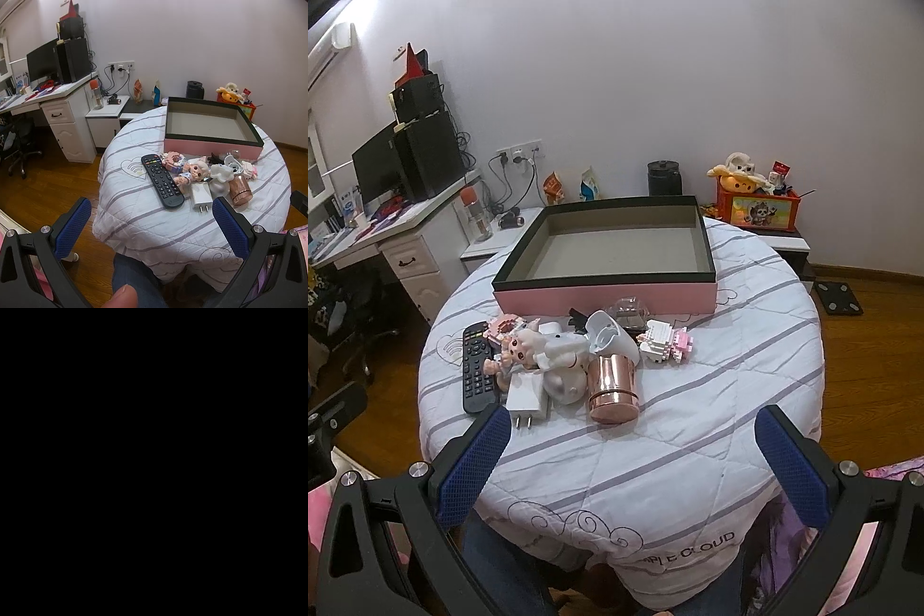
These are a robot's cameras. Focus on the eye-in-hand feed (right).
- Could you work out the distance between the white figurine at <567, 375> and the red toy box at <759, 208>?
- Close to 105.2 centimetres.
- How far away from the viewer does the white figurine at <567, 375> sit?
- 26.3 centimetres, roughly.
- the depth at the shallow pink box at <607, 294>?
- Estimated at 34.0 centimetres.
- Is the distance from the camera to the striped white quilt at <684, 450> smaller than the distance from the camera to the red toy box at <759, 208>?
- yes
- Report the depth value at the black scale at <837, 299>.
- About 122.9 centimetres.
